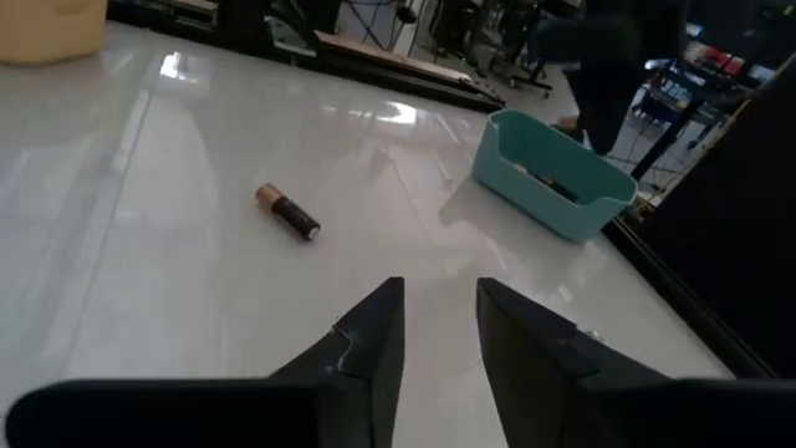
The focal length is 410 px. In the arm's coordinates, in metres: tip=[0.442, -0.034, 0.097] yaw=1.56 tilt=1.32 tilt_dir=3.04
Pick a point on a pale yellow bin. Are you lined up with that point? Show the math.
Pale yellow bin: at (51, 29)
Spot straight below the gripper: below the picture
Error right in the picture ≈ -0.258 m
Error up in the picture ≈ 0.240 m
Picture right, in the arm's axes = (cos(yaw), sin(yaw)) = (cos(1.56), sin(1.56)) = (0.011, 1.000)
Picture up, in the arm's axes = (-sin(yaw), cos(yaw)) = (-1.000, 0.011)
Move = error right × picture right + error up × picture up = -0.258 × (0.011, 1.000) + 0.240 × (-1.000, 0.011) = (-0.243, -0.255) m
New position = tip + move = (0.442, -0.034) + (-0.243, -0.255) = (0.199, -0.289) m
Distance to move = √((-0.243)² + (-0.255)²) = 0.352 m
Lined up (within 0.02 m)? 0.352 ≥ 0.02, so no
